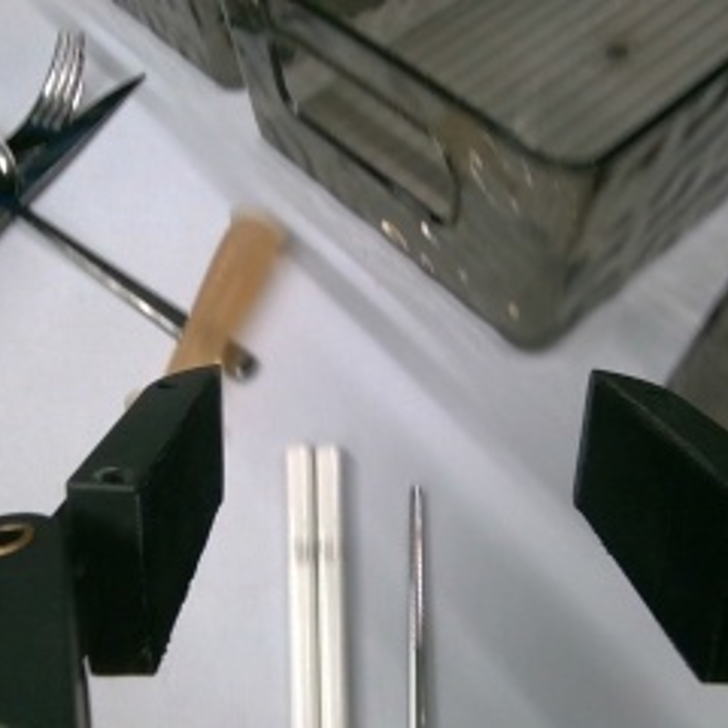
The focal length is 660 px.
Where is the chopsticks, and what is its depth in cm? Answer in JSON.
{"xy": [316, 593], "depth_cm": 17.2}
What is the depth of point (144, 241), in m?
0.248
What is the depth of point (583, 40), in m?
0.267
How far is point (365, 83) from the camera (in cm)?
17.4
